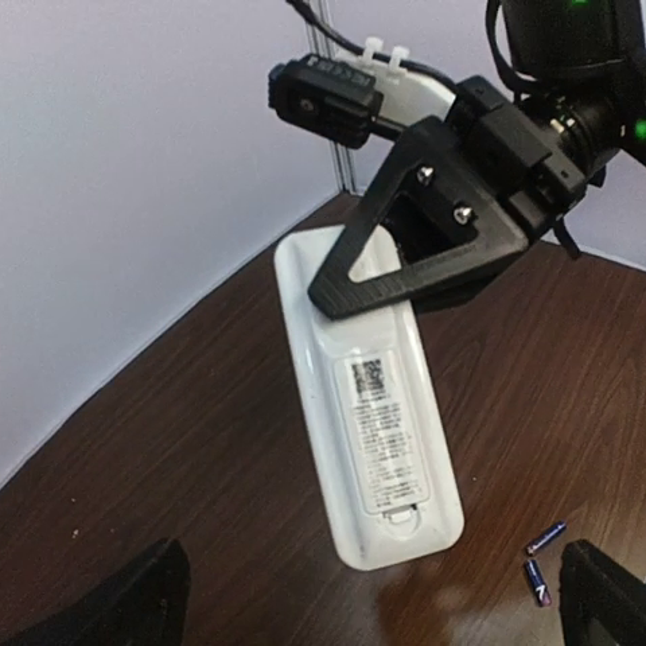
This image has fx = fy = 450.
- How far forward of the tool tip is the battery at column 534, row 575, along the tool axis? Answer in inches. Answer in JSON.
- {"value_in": 6.3}
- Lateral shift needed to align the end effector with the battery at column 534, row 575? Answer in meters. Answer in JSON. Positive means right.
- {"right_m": 0.141}
